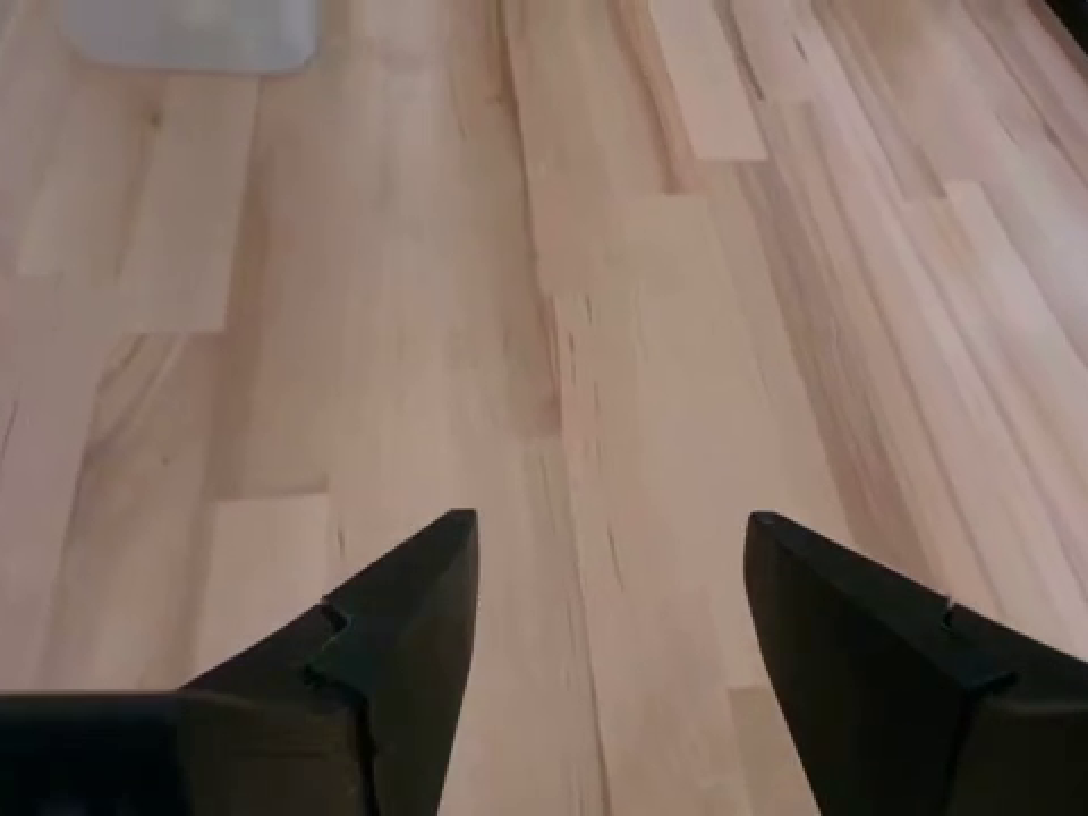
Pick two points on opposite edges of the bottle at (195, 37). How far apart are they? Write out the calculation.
Actual size: about 12.9 cm
Edge pixels: (69, 37), (316, 37)
Apparent size = 316 - 69 = 247 px
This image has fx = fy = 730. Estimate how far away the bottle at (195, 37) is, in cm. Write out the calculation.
Distance from the camera = focal length * actual size / apparent size = 730 * 12.9 / 247 = 38.1 cm
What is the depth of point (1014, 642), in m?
0.07
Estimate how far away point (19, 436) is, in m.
0.28
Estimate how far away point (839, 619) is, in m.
0.08
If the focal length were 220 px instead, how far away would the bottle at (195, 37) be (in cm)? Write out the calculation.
Distance from the camera = focal length * actual size / apparent size = 220 * 12.9 / 247 = 11.5 cm
